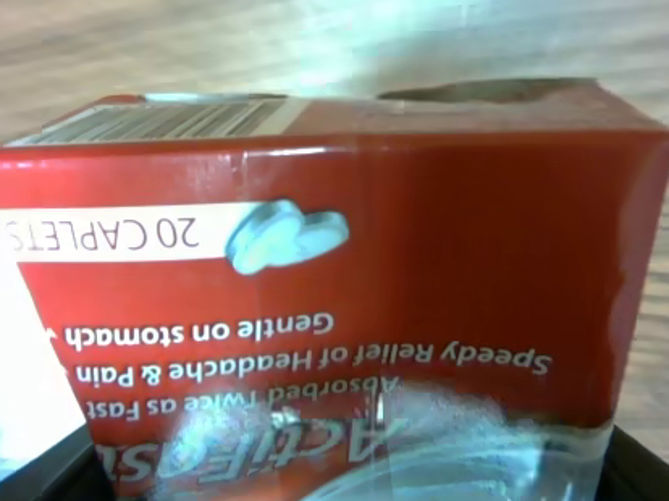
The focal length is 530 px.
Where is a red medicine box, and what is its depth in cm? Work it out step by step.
Position in the image: (319, 299)
Opposite edges: (29, 294), (642, 294)
Apparent size = 642 − 29 = 613 px
Actual size ≈ 6.8 cm
Distance from the camera = focal length × actual size ÷ apparent size = 530 × 6.8 ÷ 613 = 5.9 cm
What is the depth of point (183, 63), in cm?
20.6
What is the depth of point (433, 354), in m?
0.061
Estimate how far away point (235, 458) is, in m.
0.067
